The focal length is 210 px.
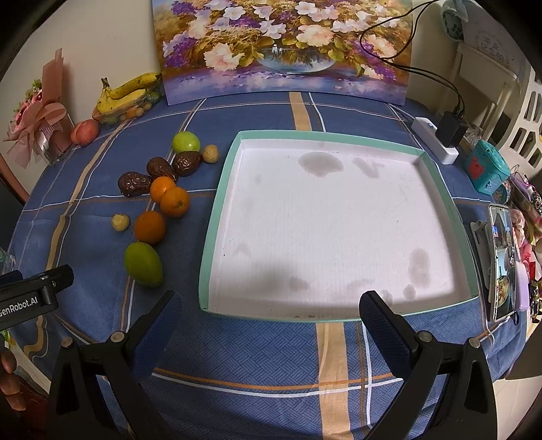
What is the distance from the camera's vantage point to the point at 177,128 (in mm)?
319

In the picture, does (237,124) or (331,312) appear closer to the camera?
(331,312)

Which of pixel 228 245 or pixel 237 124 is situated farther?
pixel 237 124

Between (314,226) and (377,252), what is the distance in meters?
0.072

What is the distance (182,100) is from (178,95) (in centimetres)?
1.8

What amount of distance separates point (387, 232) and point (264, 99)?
0.336 meters

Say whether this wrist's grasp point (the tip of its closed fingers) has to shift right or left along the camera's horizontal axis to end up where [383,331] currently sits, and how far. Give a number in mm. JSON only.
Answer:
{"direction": "right", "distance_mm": 49}

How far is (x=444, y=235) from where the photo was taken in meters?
0.197

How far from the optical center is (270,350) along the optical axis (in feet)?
0.506

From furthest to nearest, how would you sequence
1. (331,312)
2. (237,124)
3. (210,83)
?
(210,83) → (237,124) → (331,312)

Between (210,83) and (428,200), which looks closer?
(428,200)

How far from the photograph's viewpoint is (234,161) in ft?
0.792

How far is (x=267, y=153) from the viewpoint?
0.880 feet

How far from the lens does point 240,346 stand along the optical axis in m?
0.156

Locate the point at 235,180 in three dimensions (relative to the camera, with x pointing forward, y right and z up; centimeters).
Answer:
(24.5, -4.1, 6.3)

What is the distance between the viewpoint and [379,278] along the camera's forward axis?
0.592 feet

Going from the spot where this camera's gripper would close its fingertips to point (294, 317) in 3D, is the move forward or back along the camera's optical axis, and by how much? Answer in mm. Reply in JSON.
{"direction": "forward", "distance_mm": 39}

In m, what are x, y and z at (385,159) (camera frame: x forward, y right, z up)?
(0.262, 0.172, 0.108)

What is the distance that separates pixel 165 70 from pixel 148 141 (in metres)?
0.201

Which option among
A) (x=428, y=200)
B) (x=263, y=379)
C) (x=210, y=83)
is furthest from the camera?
(x=210, y=83)

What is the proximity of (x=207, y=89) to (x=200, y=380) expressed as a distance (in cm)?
51.0

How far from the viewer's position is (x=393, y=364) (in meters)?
0.062

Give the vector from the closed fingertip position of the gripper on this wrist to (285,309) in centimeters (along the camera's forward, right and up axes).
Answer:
(4.3, 1.3, -3.1)

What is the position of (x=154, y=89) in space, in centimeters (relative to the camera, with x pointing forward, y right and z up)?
(37.3, -29.4, 36.4)

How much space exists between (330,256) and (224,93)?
16.25 inches

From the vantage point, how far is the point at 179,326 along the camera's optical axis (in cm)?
16.5

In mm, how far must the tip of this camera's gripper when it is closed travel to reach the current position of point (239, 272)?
68
